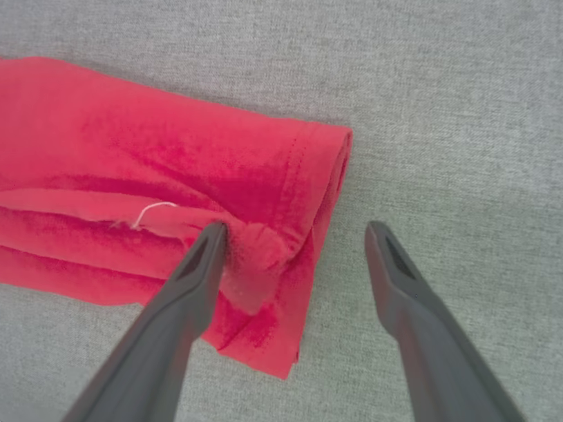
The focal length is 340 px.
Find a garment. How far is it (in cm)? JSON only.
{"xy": [88, 146], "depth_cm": 14.7}
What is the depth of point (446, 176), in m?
0.14
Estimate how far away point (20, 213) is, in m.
0.16
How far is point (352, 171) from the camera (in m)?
0.15
